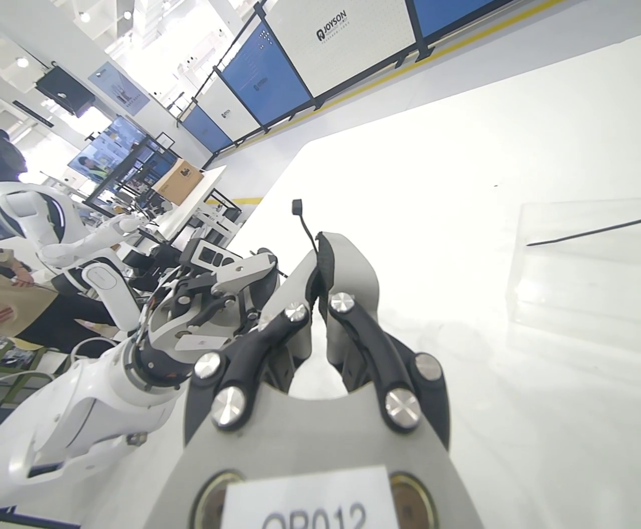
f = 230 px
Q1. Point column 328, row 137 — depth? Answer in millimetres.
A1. 620

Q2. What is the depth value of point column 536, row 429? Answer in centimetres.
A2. 14.9

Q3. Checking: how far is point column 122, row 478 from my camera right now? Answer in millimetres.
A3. 371

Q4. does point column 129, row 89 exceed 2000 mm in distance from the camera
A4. yep

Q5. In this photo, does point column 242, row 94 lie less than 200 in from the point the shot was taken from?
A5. yep

